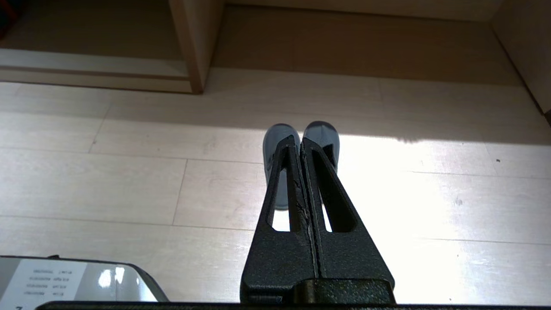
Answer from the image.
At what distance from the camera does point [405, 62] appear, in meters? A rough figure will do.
It's roughly 1.06 m from the lens.
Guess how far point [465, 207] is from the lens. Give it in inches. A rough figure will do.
The camera is 30 in from point [465, 207].
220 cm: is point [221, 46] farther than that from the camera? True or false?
False
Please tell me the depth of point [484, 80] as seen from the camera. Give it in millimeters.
Depth: 1031 mm.
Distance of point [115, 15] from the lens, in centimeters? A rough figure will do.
Point [115, 15] sits about 100 cm away.
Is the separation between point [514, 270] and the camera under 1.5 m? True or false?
True
